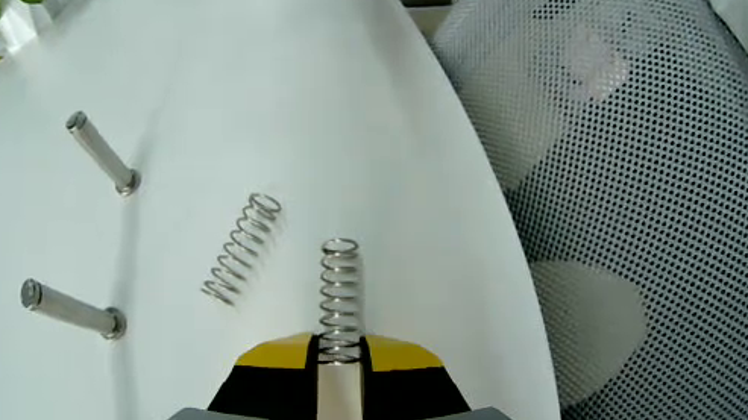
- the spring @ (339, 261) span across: 1.7 cm
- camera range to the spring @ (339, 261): 13.8 cm
